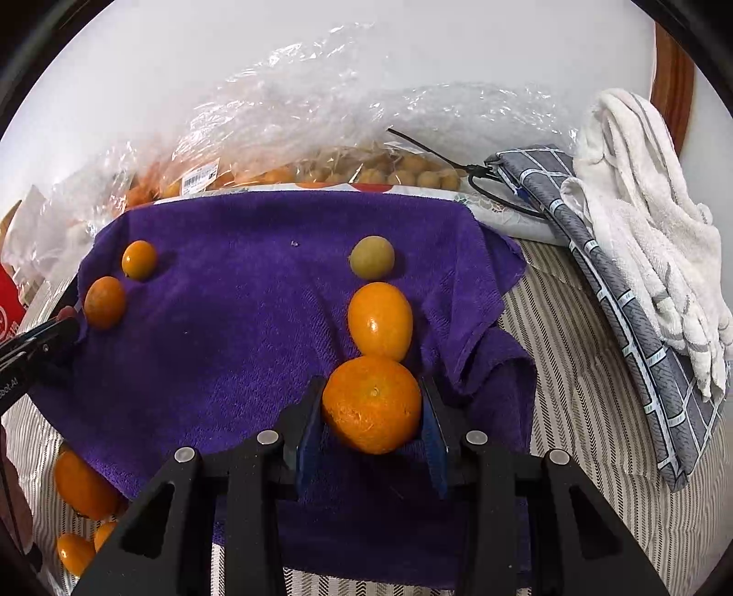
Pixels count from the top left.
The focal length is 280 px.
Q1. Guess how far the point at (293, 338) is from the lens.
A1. around 14.6 cm

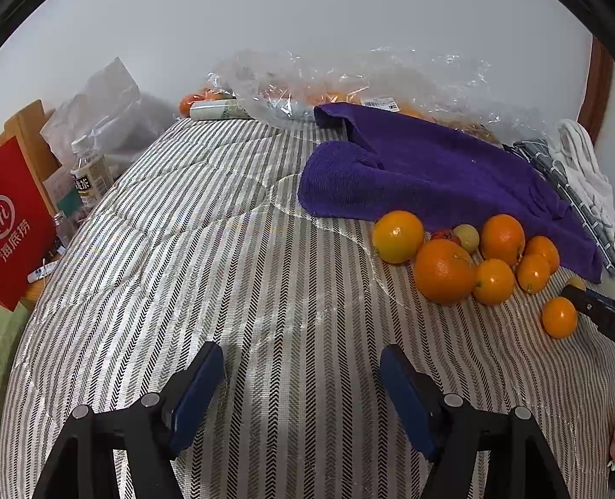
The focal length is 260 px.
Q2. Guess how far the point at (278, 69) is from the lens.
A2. around 33.0 cm

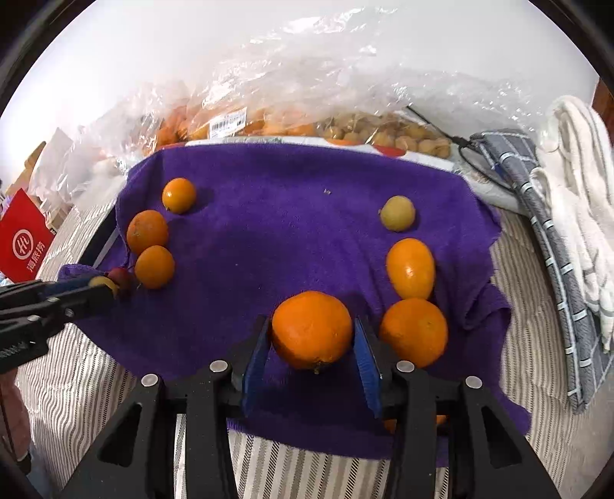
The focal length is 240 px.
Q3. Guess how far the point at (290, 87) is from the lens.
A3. around 22.5 cm

